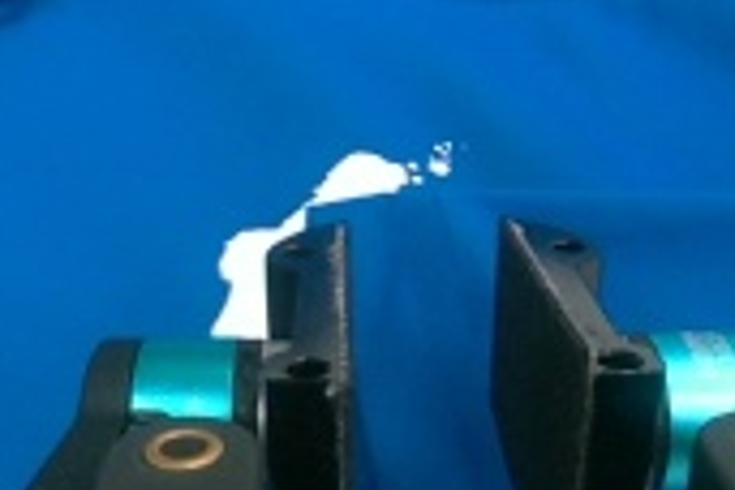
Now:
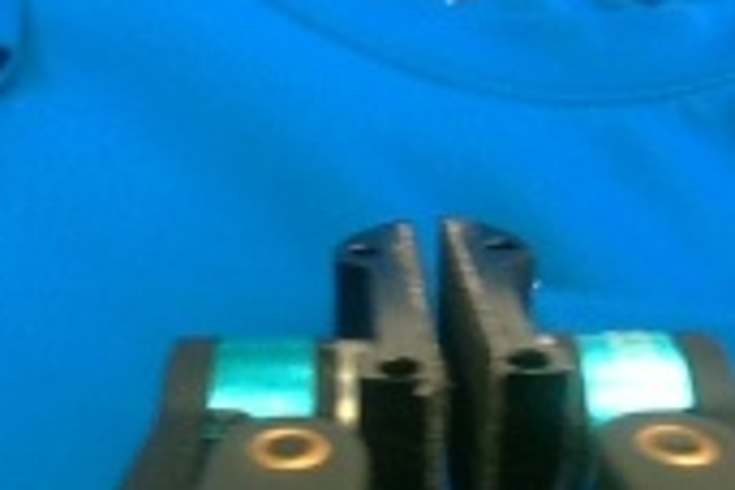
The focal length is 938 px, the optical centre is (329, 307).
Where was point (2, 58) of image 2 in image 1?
out of view
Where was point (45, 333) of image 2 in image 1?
[46, 200]
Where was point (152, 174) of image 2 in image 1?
[140, 71]
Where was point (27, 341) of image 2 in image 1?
[31, 208]
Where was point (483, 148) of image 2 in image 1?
[426, 37]
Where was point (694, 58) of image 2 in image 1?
out of view
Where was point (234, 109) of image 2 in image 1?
[212, 16]
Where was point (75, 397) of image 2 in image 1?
[70, 249]
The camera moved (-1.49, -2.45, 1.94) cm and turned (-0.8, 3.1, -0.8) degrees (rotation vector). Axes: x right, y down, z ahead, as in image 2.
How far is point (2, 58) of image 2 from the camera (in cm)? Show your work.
In image 1: out of view, so can't triangulate
Depth ≈ 16.0 cm
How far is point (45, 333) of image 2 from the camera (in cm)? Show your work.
In image 1: (46, 200)
Lens distortion: small
With the camera's turn undone = (46, 200) rotated by (0.8, -3.1, 0.8) degrees = (-9, 180)
Shift in y = 180 - 333 = -153 px
Pixels from centre = 180 - 307 = -127 px
Depth = (focal length * move down - pixels from centre * move ahead) / shift = (938 * (-2.45) - (-127) * 1.94) / (-153) = (-2298.1 - (-246.38)) / (-153) = -2051.72 / (-153) = 13.4 cm
